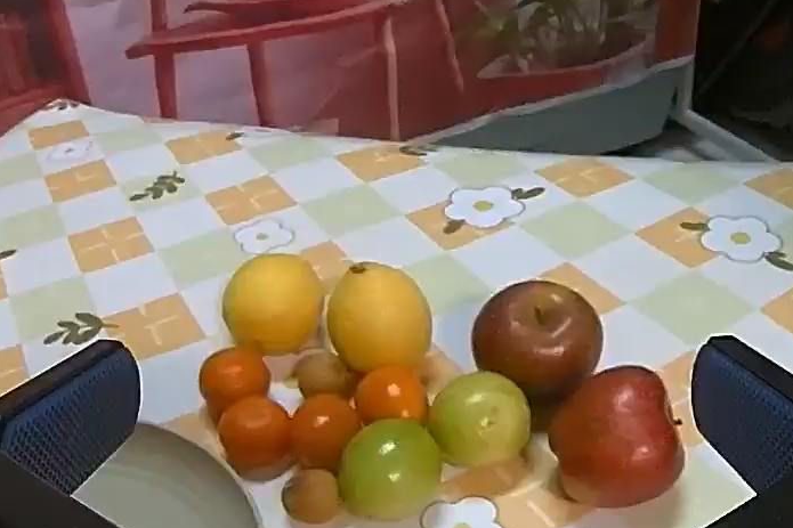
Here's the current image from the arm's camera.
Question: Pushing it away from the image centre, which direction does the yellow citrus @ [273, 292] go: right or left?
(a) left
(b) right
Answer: a

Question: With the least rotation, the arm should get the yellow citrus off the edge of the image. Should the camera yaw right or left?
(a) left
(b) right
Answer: b

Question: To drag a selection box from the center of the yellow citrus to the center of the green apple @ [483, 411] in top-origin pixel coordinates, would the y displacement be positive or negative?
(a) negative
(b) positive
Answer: b

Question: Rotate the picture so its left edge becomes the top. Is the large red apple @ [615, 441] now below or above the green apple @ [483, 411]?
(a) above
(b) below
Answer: b

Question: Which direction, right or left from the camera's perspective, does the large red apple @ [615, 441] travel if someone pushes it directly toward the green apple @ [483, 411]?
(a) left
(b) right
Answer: a

